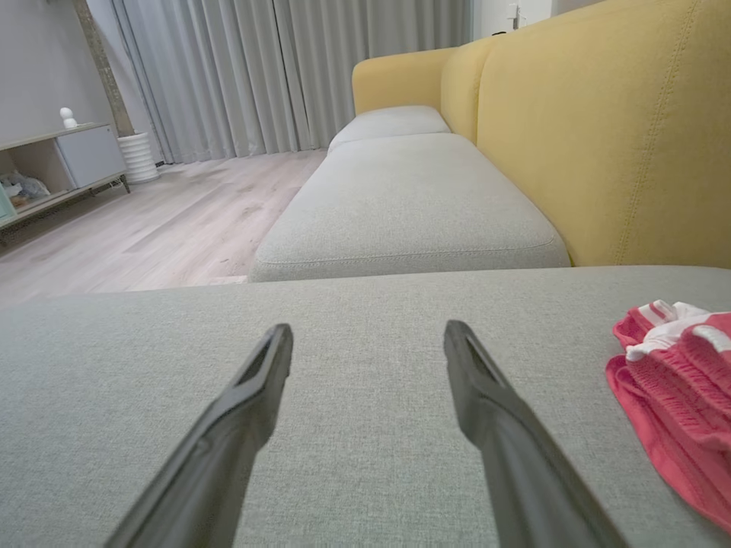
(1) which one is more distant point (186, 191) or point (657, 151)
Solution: point (186, 191)
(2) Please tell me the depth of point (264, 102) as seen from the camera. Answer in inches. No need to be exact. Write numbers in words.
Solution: one hundred thirty-nine inches
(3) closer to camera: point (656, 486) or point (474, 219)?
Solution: point (656, 486)
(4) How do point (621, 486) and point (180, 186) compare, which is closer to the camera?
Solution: point (621, 486)
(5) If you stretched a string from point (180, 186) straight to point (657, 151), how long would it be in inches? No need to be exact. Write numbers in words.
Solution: one hundred seventeen inches
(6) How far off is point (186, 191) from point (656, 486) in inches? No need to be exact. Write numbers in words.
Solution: one hundred sixteen inches
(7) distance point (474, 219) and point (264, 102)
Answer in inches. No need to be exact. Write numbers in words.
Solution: one hundred thirty-four inches
